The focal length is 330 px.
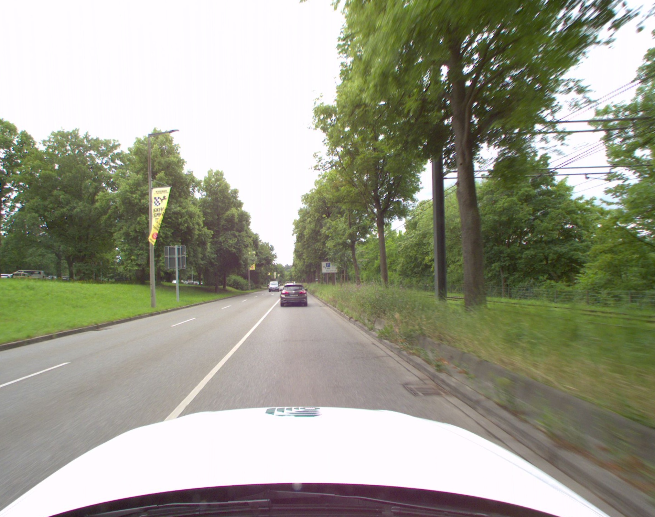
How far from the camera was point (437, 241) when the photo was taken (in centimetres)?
1400

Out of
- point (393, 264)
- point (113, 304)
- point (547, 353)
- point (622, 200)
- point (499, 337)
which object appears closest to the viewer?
point (547, 353)

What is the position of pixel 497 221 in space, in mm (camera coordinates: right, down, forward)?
(14478, -3025, 31185)

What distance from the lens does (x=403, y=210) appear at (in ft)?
63.0

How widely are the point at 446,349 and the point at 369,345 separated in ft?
8.04

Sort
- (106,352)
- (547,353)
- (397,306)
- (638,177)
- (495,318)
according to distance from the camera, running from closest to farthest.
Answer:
(547,353), (495,318), (106,352), (397,306), (638,177)

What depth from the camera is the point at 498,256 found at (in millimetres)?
32189

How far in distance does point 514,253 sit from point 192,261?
31.8 meters

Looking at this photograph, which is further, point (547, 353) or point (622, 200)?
point (622, 200)

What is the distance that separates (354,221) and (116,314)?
17536mm

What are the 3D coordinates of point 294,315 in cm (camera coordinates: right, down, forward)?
(-158, 260, 1512)

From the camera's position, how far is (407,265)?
60.3 metres

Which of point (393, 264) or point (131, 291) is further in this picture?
point (393, 264)

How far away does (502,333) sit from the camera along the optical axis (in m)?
4.91

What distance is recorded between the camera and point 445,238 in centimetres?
1401

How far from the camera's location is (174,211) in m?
32.0

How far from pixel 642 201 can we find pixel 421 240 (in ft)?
104

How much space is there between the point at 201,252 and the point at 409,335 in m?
37.9

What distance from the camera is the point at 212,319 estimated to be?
13.7 metres

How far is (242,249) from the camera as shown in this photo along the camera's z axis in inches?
1683

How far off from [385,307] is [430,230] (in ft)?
119

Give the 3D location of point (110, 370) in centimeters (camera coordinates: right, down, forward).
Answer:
(-387, 197, 542)
